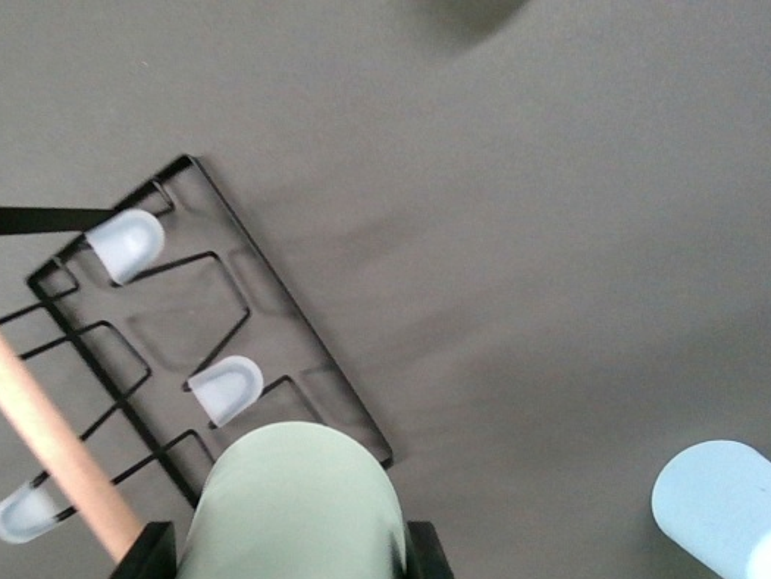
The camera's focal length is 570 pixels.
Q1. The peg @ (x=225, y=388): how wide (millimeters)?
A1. 25 mm.

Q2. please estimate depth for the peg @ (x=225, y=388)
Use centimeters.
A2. 20.8 cm.

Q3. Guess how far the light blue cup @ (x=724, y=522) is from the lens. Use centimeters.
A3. 30.8 cm.

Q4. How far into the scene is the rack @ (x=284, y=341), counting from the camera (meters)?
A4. 0.360 m.

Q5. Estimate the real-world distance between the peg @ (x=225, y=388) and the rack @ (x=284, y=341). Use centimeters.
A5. 15.4 cm.

